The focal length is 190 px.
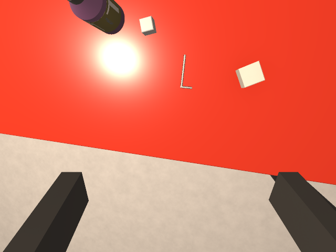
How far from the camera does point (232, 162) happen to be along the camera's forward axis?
0.354 m

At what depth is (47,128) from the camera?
41.8cm

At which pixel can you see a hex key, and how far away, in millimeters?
[183,74], 336 millimeters

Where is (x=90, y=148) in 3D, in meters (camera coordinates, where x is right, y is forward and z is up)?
(-0.490, 1.179, -0.142)

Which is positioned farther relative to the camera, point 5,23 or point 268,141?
point 5,23

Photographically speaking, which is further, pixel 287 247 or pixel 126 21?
pixel 287 247

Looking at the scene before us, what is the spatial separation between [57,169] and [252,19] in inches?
54.60

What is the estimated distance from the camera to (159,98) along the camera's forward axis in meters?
0.357

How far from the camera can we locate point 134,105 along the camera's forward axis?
36.9cm

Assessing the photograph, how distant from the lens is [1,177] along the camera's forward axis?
1371 millimetres

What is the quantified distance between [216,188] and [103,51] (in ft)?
3.171

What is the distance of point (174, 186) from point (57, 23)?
38.54 inches

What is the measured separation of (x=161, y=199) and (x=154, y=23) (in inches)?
41.10

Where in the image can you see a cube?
[250,74]

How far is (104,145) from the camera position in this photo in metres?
0.399

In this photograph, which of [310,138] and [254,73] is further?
[310,138]

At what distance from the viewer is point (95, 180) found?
4.008 ft

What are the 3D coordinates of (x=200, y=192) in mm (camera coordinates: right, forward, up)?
(191, 1097, -390)

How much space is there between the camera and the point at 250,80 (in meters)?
0.292

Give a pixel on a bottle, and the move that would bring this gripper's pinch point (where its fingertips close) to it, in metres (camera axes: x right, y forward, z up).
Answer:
[100,14], offset (-0.108, 0.168, 0.201)
